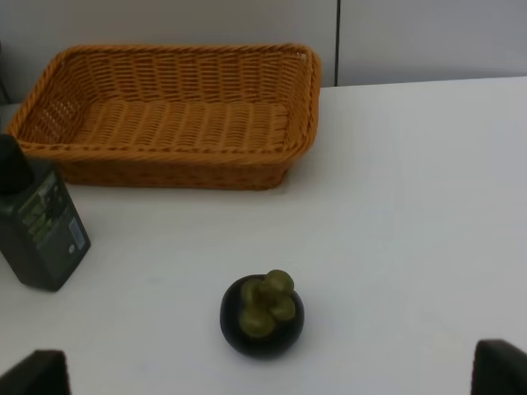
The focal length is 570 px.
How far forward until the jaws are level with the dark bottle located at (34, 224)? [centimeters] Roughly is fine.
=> 31
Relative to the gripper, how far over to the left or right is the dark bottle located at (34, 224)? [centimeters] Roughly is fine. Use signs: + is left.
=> +17
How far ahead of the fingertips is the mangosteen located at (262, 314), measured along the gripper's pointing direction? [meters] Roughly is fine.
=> 0.25
